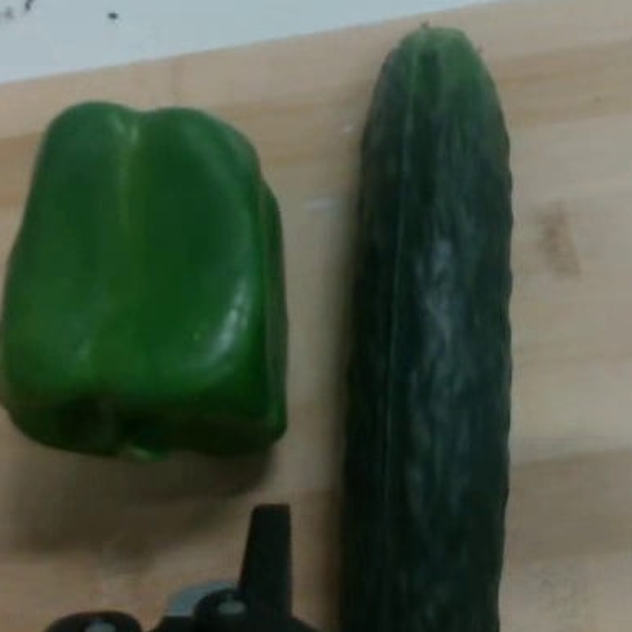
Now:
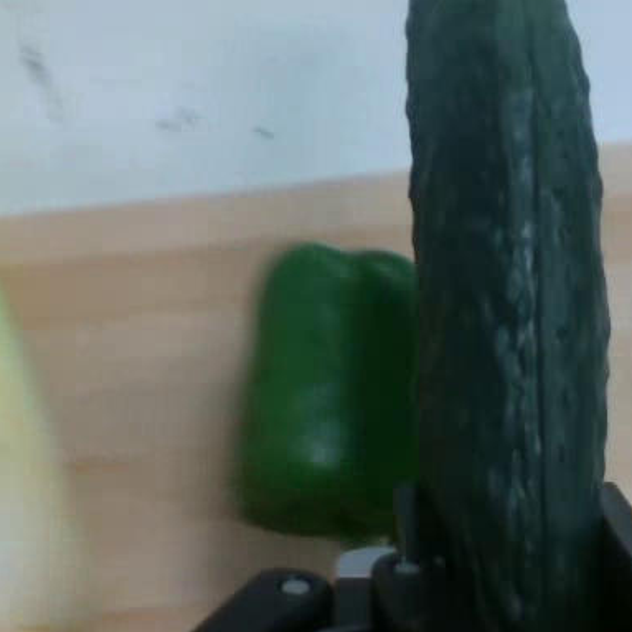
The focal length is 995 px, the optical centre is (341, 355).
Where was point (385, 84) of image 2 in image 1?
out of view
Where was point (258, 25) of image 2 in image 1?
out of view
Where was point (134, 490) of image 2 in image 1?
out of view
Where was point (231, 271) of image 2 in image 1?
hidden
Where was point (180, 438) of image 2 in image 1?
out of view
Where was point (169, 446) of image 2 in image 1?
out of view
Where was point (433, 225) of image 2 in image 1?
moved
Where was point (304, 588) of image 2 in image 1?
on the gripper
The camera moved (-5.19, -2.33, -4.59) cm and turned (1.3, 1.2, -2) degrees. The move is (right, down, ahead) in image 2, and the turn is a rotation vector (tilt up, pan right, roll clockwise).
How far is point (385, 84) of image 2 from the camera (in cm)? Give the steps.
Match in image 1: out of view, so can't triangulate
Depth ≈ 36.2 cm
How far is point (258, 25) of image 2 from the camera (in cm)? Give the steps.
Match in image 1: out of view, so can't triangulate
Depth ≈ 37.3 cm
